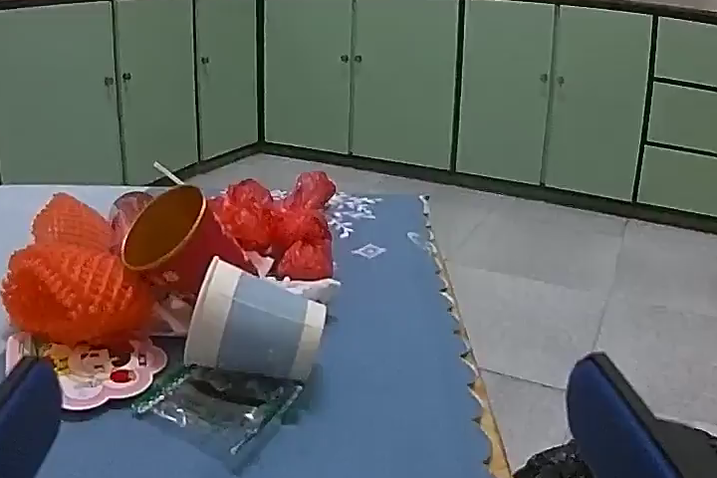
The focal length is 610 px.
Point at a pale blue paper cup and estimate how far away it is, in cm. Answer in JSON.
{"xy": [253, 328], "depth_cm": 35.1}
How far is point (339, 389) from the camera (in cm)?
37.5
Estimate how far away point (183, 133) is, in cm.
240.0
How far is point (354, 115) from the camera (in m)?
2.60
